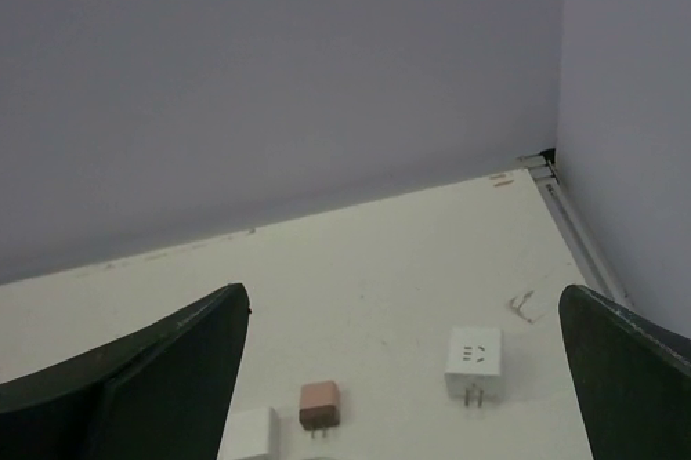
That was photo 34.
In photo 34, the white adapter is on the right.
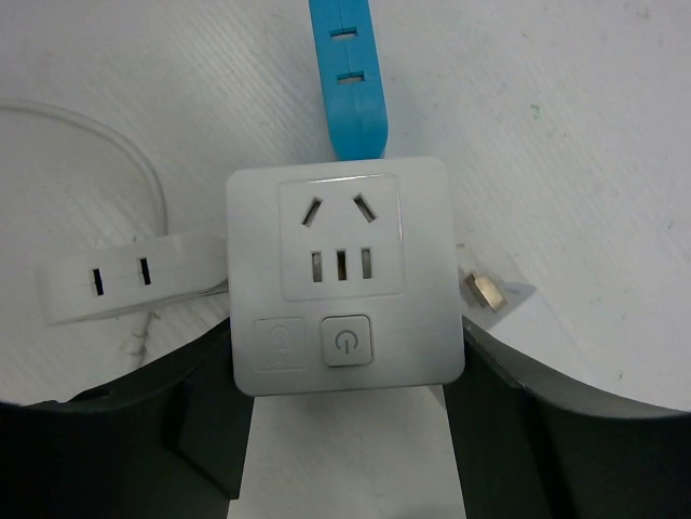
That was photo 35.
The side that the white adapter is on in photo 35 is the left.
